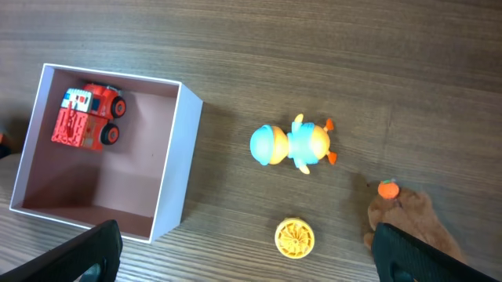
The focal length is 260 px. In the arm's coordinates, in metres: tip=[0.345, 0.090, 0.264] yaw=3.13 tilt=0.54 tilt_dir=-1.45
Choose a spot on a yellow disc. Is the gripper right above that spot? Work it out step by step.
Yellow disc: pixel (295, 240)
Spot straight below the gripper: (264, 185)
Error right in the picture: about 0.042 m
Error up in the picture: about -0.070 m
Picture right, in the arm's axes = (cos(yaw), sin(yaw)) = (cos(3.13), sin(3.13)) = (-1.000, 0.012)
Picture up, in the arm's axes = (-sin(yaw), cos(yaw)) = (-0.012, -1.000)
Move = error right * picture right + error up * picture up = 0.042 * (-1.000, 0.012) + (-0.070) * (-0.012, -1.000) = (-0.041, 0.071) m
New position = tip + move = (0.345, 0.090) + (-0.041, 0.071) = (0.304, 0.161) m
Length of the move = sqrt((-0.041)^2 + 0.071^2) = 0.082 m
Lined up (within 0.02 m)? 0.082 >= 0.02, so no
